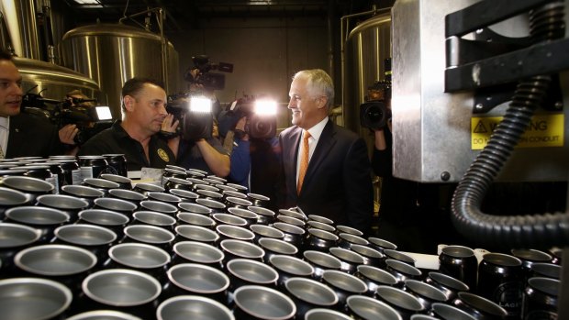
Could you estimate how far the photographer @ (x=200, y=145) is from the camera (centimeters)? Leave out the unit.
215
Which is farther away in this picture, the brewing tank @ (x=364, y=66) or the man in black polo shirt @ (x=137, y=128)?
brewing tank
